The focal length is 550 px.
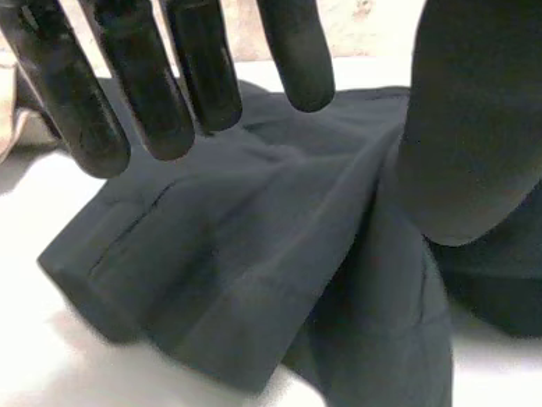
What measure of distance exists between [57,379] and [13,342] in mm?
30

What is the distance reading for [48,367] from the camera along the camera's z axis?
0.196m

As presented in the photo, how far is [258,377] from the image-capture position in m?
0.180

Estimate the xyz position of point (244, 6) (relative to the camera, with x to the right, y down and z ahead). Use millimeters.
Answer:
(-36, -266, 731)

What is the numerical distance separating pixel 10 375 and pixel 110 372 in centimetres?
3.5

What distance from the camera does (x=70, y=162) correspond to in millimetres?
382

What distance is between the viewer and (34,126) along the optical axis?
37.1 centimetres

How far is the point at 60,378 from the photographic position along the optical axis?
0.629 ft

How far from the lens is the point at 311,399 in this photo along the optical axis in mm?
187

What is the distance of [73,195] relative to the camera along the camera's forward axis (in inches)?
13.08

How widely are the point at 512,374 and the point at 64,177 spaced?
285 millimetres

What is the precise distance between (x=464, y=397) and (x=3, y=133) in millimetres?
267

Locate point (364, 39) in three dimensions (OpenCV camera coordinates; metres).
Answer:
(0.137, -0.241, 0.800)

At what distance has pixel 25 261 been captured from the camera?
26.2 cm

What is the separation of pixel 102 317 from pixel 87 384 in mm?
27

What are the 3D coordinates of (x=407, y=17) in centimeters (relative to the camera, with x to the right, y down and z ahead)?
(20.2, -27.6, 80.5)

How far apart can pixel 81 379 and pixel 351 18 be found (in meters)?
0.699

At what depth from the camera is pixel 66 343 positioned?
0.683 feet
